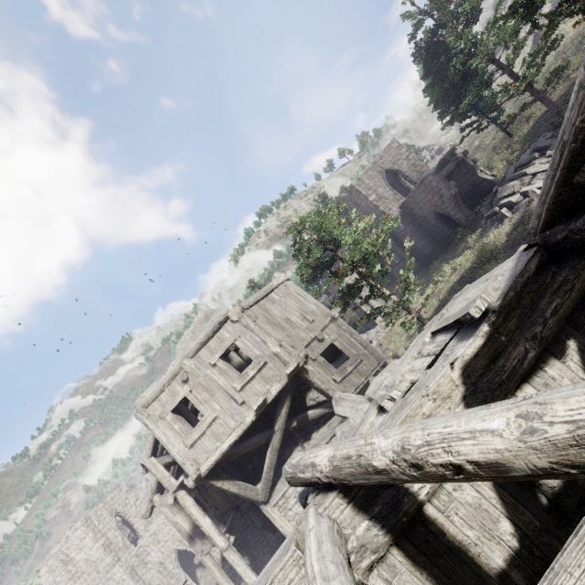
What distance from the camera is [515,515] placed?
3.44 m

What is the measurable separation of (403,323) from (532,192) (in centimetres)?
898

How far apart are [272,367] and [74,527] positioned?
24644mm

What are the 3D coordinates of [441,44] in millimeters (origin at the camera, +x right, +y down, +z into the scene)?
(7800, -12952, 15266)

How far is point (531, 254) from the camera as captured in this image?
3.75 m

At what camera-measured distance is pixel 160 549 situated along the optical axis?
22.4 meters

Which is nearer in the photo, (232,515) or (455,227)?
(232,515)

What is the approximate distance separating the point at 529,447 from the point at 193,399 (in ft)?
31.5

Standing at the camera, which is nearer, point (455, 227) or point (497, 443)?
point (497, 443)

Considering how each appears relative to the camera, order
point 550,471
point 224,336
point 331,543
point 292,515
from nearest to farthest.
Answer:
point 550,471
point 331,543
point 224,336
point 292,515

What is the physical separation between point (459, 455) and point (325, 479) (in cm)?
189

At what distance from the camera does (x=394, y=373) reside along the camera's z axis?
16.0 ft

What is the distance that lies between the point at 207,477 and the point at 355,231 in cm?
1193

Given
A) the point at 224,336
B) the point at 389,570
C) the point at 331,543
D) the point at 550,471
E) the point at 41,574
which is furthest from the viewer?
the point at 41,574

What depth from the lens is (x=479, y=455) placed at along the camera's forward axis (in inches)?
71.1

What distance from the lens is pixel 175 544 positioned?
22.5m

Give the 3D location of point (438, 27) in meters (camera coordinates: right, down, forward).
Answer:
(7.83, -14.21, 15.70)

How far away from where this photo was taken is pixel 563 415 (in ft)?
4.80

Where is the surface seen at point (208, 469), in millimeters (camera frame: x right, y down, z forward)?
(-2629, 5560, 9195)

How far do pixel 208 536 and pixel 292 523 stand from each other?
3.22 metres

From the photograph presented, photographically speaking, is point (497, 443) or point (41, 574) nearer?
point (497, 443)

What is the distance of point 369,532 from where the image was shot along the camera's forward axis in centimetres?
319

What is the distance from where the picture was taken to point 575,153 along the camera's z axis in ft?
9.67
